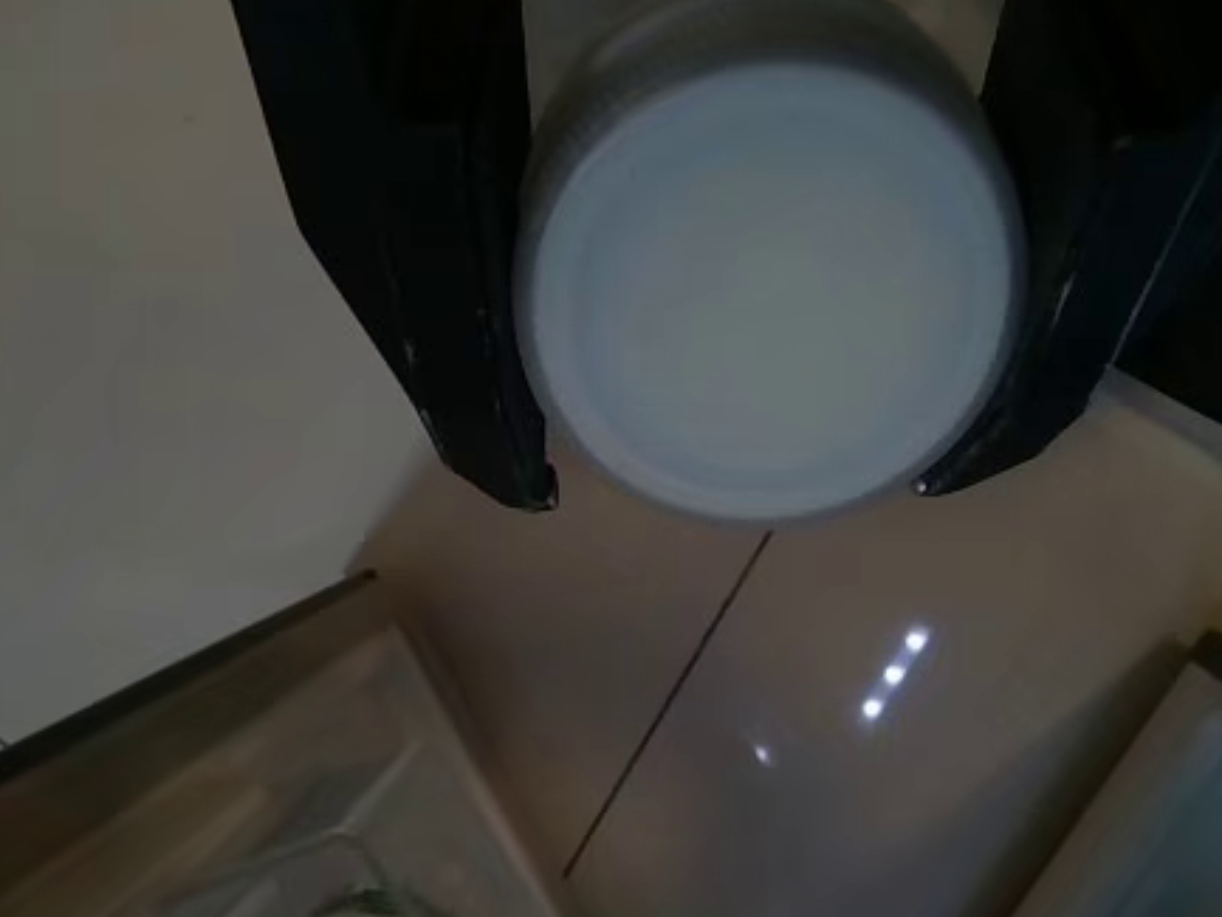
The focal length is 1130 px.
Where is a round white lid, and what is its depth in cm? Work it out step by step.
Location: (769, 303)
Edge pixels: (520, 290), (1017, 290)
Size in the image = 1017 − 520 = 497 px
True size ≈ 3.3 cm
Depth = focal length × true size / size in the image = 1130 × 3.3 / 497 = 7.5 cm
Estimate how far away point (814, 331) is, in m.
0.076
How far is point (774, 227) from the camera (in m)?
0.071
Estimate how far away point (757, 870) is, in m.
0.804
